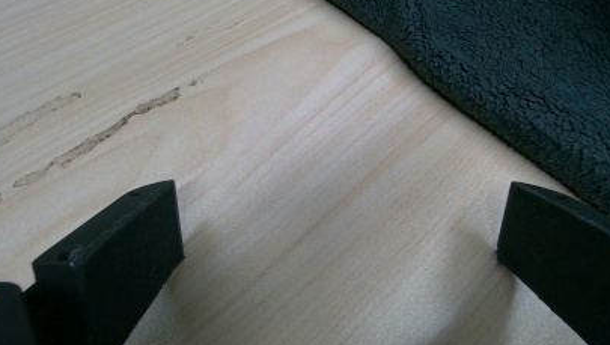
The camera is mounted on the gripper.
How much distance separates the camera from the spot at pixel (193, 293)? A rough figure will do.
9 centimetres
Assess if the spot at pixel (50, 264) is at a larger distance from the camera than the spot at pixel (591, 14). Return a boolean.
false
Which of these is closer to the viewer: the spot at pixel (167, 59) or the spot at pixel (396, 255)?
the spot at pixel (396, 255)
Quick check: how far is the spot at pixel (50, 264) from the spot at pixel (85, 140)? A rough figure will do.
8 centimetres
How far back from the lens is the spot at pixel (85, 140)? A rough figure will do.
12 centimetres
